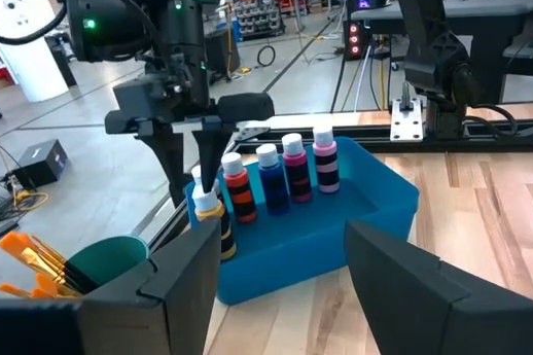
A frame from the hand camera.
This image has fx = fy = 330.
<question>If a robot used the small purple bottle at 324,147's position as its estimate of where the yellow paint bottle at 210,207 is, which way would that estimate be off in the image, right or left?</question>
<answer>right</answer>
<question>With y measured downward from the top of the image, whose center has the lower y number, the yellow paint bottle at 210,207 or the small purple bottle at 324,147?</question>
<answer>the small purple bottle</answer>
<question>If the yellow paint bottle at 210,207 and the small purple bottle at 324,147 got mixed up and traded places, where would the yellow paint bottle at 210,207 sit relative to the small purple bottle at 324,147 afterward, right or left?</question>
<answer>right</answer>
